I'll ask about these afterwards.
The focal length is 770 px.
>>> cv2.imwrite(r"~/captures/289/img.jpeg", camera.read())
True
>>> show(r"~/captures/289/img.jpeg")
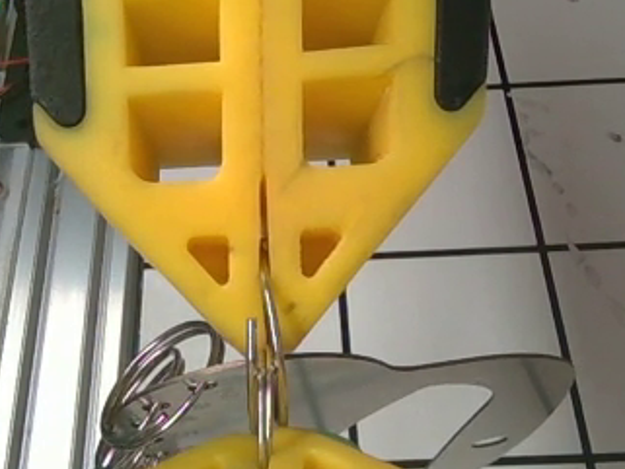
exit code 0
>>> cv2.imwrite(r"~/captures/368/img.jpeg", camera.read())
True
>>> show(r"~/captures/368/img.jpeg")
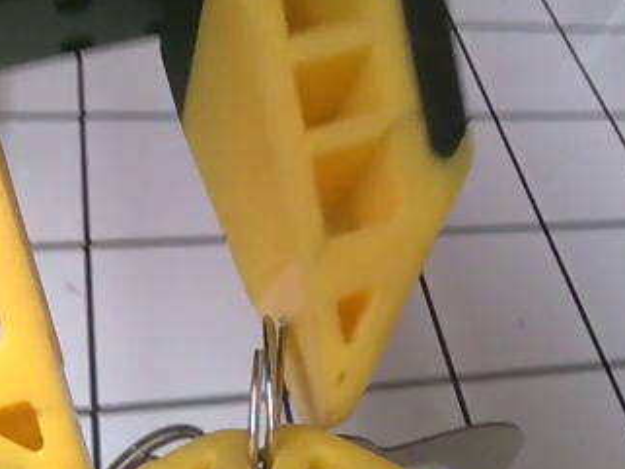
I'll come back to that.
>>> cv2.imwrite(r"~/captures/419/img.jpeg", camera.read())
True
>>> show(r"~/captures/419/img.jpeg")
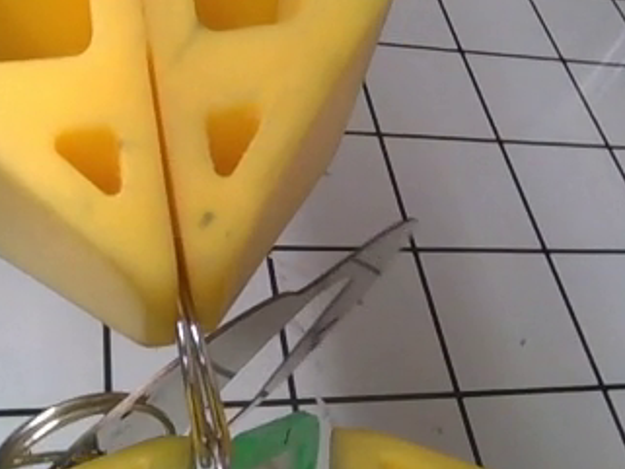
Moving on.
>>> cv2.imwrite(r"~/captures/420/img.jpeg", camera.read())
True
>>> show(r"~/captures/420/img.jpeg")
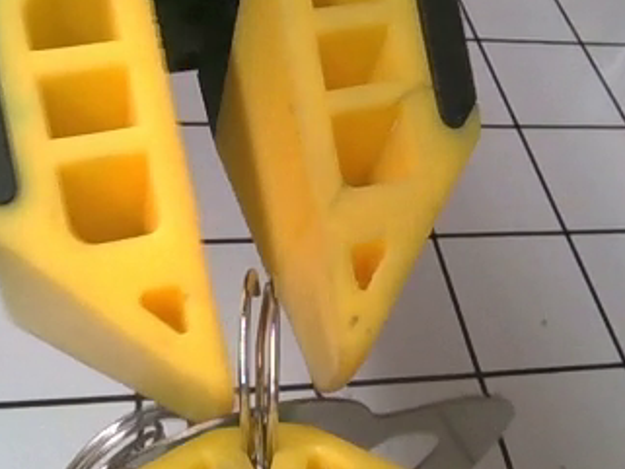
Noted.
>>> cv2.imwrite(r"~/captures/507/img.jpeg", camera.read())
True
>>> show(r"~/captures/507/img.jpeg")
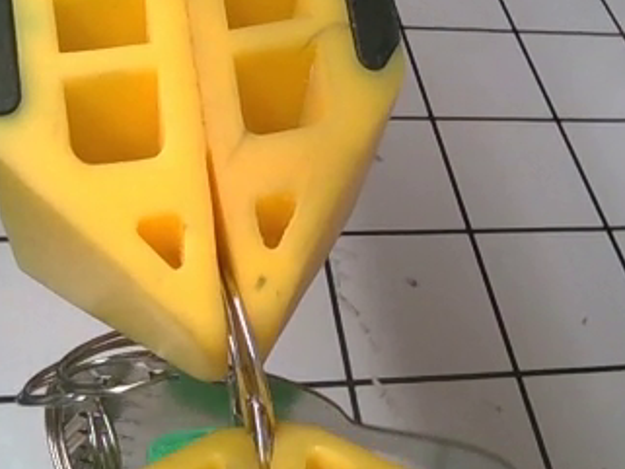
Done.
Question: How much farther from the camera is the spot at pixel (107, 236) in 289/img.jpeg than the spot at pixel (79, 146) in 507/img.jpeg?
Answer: 302 mm

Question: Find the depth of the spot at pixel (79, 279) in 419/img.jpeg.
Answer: around 72 mm

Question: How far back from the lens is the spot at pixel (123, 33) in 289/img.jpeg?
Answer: around 81 mm

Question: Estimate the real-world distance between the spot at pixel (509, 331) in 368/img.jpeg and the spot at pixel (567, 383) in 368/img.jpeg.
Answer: around 43 mm

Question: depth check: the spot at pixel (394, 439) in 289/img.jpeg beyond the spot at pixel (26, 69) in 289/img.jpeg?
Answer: no

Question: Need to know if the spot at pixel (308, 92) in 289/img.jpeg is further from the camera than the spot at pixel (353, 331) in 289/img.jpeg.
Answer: no

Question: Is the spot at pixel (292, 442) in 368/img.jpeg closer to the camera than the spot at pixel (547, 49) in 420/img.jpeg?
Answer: yes

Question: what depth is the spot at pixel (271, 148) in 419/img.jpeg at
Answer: around 67 mm

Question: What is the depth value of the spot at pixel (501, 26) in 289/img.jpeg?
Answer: around 453 mm

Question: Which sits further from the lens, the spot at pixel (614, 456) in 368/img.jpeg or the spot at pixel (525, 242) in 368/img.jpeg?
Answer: the spot at pixel (525, 242) in 368/img.jpeg

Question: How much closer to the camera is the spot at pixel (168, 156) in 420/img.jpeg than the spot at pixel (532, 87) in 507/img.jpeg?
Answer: 518 mm

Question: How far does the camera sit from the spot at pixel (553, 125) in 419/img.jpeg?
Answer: around 630 mm

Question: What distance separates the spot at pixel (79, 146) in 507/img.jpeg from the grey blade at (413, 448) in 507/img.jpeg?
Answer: around 361 mm

